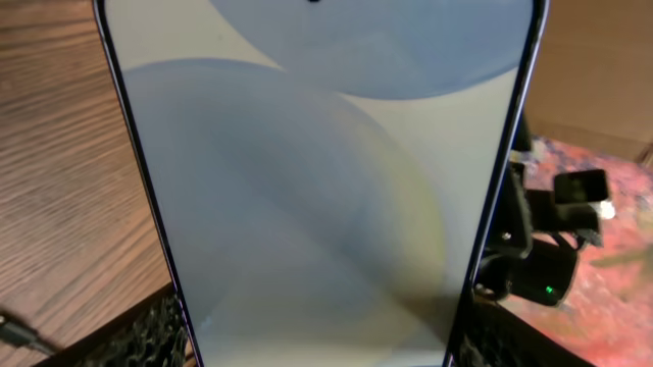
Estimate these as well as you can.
[request] gap between jaw tips and the phone at (322,111)? Reply in plain English.
[reply] 2.3 inches away.
